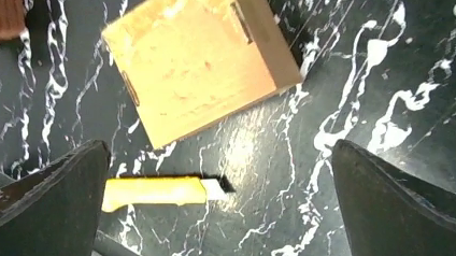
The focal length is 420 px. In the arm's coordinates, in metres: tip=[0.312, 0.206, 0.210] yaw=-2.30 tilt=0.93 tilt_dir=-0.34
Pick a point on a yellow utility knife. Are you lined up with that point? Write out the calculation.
Yellow utility knife: pixel (150, 189)
Going straight down, the gripper lands at: (339, 113)
Gap right in the picture ≈ -0.170 m
Gap up in the picture ≈ -0.074 m
Picture right, in the arm's axes = (cos(yaw), sin(yaw)) = (cos(-2.30), sin(-2.30)) = (-0.666, -0.746)
Picture up, in the arm's axes = (-sin(yaw), cos(yaw)) = (0.746, -0.666)
Move = gap right × picture right + gap up × picture up = -0.170 × (-0.666, -0.746) + (-0.074) × (0.746, -0.666) = (0.058, 0.176) m
New position = tip + move = (0.312, 0.206) + (0.058, 0.176) = (0.370, 0.382) m
Distance to move = √(0.058² + 0.176²) = 0.185 m
Lined up (within 0.02 m)? 0.185 ≥ 0.02, so no
